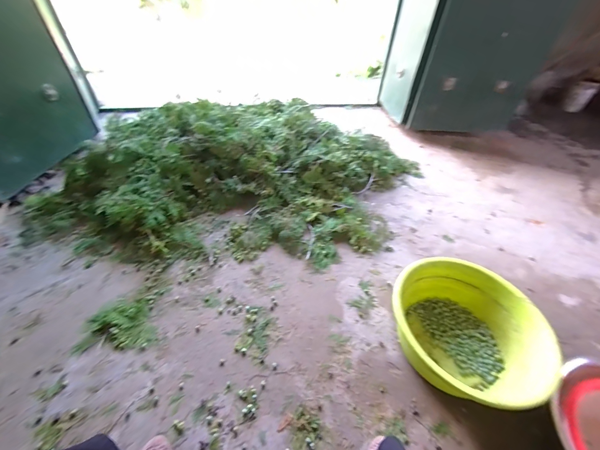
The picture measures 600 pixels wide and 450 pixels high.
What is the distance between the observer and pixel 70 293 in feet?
3.453

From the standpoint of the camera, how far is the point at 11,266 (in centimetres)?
111.0

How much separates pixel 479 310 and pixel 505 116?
158.1cm

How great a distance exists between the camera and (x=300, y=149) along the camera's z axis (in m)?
1.514

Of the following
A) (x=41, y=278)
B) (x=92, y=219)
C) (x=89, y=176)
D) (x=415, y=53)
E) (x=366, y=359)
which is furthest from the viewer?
(x=415, y=53)

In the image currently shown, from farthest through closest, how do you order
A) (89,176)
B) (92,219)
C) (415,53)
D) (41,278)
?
(415,53) → (89,176) → (92,219) → (41,278)

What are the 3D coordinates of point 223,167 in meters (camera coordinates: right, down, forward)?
(-0.407, -0.303, 1.456)

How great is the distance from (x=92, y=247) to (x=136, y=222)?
0.229 metres

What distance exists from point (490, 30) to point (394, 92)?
2.001ft

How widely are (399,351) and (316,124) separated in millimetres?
1239

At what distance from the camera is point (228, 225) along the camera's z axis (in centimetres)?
131.4

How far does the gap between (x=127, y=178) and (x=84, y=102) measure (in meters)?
0.847

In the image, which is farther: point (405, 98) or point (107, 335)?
point (405, 98)

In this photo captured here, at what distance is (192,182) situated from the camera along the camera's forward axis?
142.0 centimetres

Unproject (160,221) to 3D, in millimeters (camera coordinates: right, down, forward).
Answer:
(-621, -14, 1224)

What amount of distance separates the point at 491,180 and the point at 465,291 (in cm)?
102.2

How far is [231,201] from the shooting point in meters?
1.435

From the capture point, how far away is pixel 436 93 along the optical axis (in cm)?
185.2

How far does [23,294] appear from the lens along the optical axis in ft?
3.421

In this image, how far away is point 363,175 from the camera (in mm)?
1516

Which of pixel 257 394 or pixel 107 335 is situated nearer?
pixel 257 394

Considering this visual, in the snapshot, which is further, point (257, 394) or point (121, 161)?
point (121, 161)

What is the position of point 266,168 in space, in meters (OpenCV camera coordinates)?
(-0.173, -0.288, 1.400)
